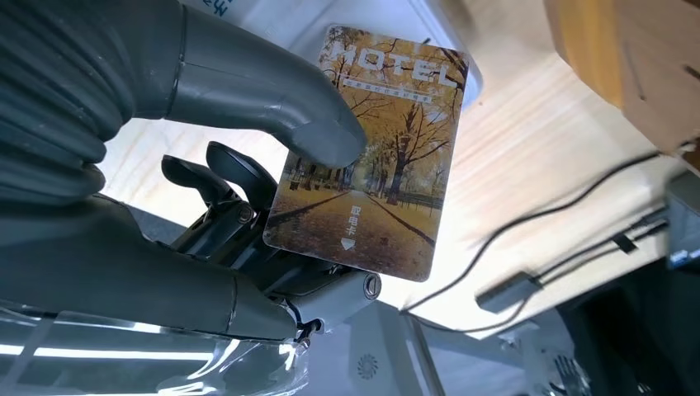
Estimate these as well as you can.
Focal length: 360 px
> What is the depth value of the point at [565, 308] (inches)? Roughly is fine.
28 in.
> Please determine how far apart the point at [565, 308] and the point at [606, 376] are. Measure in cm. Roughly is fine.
14 cm.
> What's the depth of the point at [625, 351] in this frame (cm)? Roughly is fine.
65 cm.
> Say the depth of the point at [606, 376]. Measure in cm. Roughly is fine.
66 cm.
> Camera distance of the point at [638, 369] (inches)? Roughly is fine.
25 in.
